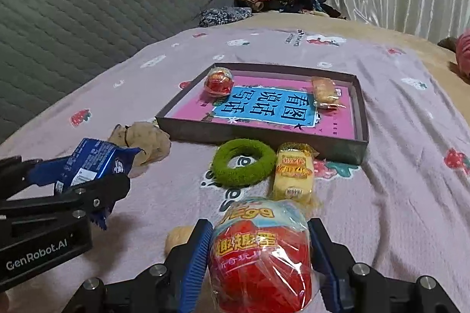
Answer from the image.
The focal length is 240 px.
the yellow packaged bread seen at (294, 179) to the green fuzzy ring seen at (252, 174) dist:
5 cm
